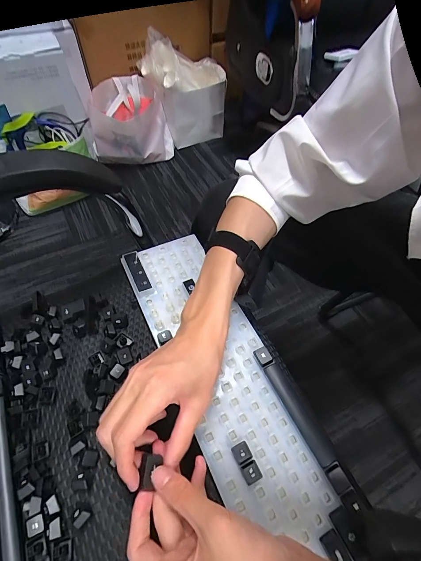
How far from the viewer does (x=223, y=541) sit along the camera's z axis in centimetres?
20.0

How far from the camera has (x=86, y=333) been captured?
40.4 centimetres

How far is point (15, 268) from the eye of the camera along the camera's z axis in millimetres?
1017

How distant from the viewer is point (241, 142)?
1.260 meters

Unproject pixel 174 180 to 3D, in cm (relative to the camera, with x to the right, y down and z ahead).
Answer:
(-15.4, -42.9, 125.5)

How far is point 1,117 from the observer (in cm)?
95.5

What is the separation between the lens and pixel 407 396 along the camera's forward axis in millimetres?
820

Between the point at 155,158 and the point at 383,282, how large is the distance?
1174 millimetres

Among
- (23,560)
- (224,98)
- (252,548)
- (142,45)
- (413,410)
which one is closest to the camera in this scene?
(252,548)

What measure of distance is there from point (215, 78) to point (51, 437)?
1390 millimetres

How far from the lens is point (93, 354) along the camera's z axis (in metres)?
0.382

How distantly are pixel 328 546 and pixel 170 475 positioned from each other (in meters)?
0.165

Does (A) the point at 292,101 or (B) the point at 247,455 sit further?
(A) the point at 292,101

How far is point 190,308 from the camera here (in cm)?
32.7

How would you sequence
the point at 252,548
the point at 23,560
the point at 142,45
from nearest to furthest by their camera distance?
the point at 252,548 → the point at 23,560 → the point at 142,45

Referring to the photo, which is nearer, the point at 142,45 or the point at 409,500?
the point at 409,500

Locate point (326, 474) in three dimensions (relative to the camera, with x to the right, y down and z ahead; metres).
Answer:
(0.119, 0.200, 0.302)

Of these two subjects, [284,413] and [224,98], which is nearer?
[284,413]

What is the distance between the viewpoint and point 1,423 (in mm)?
325

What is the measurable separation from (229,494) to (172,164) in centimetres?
124.2

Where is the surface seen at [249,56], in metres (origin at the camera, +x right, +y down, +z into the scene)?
(0.132, -0.765, 0.999)

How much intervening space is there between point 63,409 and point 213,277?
24.1cm

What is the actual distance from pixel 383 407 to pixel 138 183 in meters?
1.092
